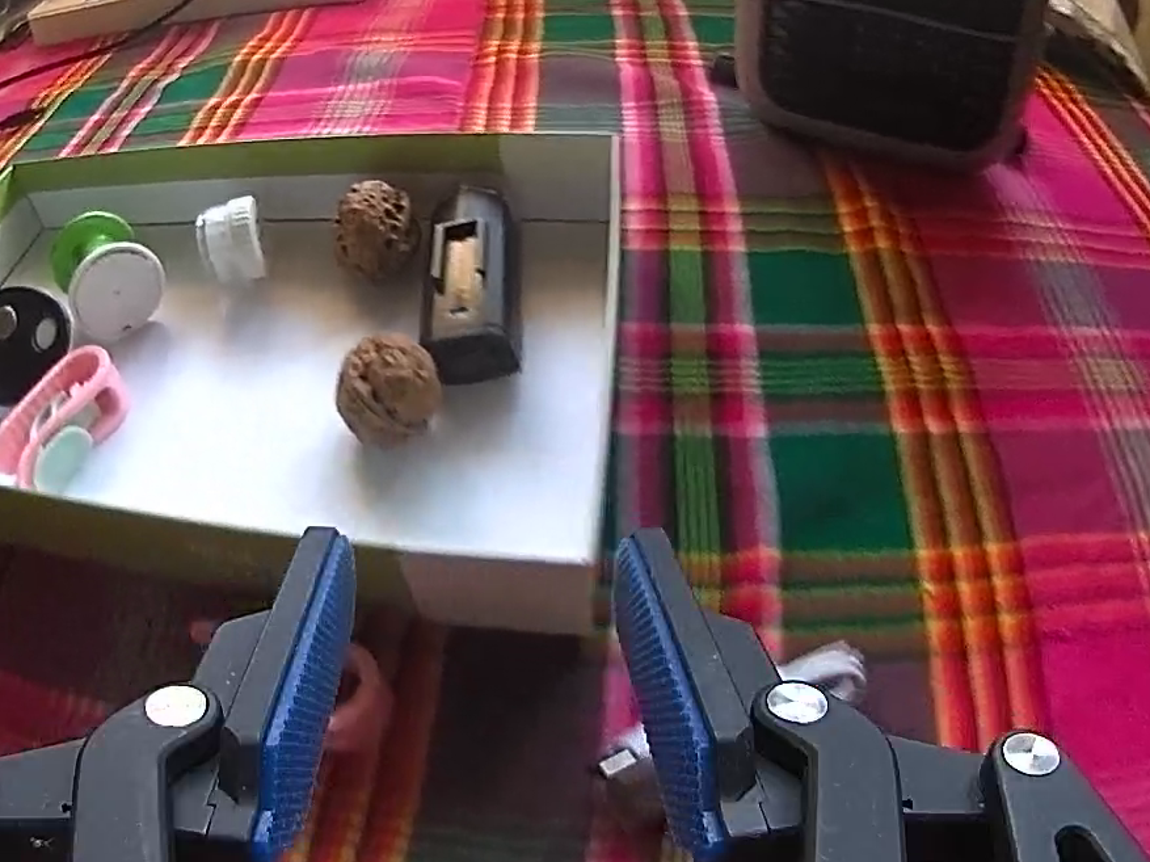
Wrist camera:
The box @ (479, 518) sits, compared with the pink clip, to the right in the photo.
To be in the horizontal centre of the wrist-camera image, the walnut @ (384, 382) would need to be nudged to the right.
The answer for where the box @ (479, 518) is vertically in the image relative to the walnut is down.
